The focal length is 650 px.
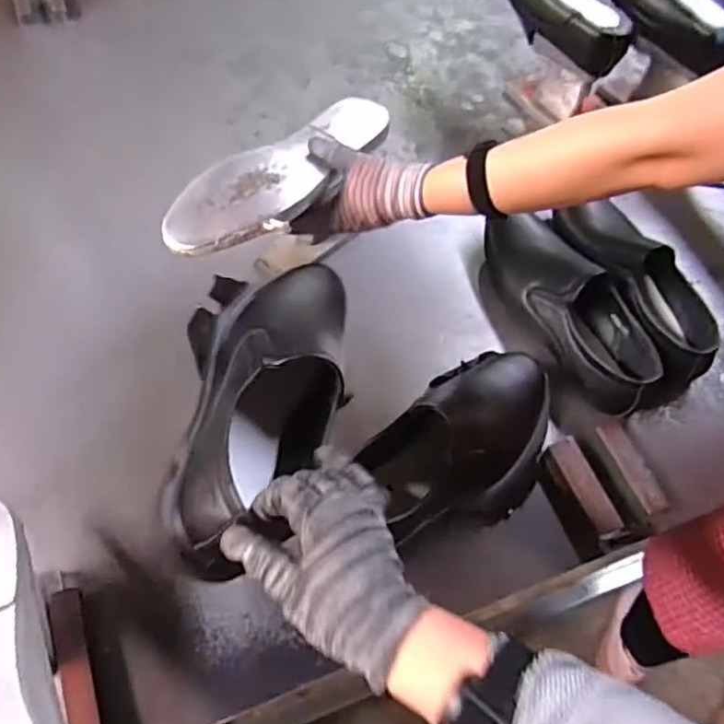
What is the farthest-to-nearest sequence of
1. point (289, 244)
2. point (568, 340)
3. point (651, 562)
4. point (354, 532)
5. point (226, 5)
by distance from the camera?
point (226, 5), point (651, 562), point (289, 244), point (568, 340), point (354, 532)

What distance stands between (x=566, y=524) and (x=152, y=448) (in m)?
0.422

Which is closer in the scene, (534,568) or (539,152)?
(539,152)

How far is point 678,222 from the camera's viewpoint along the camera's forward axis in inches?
36.32

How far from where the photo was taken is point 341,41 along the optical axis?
1.082 meters

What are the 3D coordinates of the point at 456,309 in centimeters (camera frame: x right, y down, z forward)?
(11.7, -6.5, 81.5)

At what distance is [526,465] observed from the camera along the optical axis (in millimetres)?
691

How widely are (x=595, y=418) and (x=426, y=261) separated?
0.289 metres

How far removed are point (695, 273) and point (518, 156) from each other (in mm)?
409

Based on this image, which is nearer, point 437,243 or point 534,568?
point 534,568

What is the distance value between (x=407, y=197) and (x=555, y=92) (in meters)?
0.476

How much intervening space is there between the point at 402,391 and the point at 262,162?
0.295m

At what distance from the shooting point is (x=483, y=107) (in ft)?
3.327

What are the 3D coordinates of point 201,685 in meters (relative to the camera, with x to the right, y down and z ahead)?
(-0.138, 0.277, 0.562)

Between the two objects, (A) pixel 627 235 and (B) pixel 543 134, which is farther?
(A) pixel 627 235

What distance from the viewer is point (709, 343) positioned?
76.2cm

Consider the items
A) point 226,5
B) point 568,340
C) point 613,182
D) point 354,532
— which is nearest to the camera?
point 354,532

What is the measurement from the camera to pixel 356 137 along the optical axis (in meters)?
0.701

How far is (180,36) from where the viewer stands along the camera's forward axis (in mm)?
1054

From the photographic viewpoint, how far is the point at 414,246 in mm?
868

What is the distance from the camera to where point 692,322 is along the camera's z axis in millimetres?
792

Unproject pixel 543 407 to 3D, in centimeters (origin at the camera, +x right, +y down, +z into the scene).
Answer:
(19.2, 4.8, 70.4)

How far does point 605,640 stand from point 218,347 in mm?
1121
